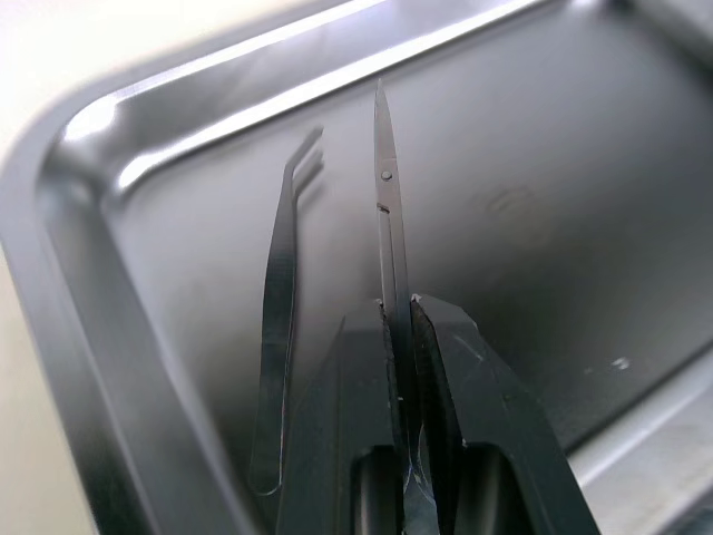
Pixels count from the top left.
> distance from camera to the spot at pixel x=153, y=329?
~12.2 cm.
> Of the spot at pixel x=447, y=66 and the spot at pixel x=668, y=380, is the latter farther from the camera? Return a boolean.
False
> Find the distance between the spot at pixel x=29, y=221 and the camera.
~11.5 cm.
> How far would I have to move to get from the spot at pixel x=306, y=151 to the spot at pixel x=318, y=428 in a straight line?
~11.2 cm.
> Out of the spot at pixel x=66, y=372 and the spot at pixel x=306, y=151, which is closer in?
The spot at pixel x=66, y=372.
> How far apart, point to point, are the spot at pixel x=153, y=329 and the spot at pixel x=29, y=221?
~4.3 cm.
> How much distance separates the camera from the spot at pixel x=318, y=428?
~6.1 cm.
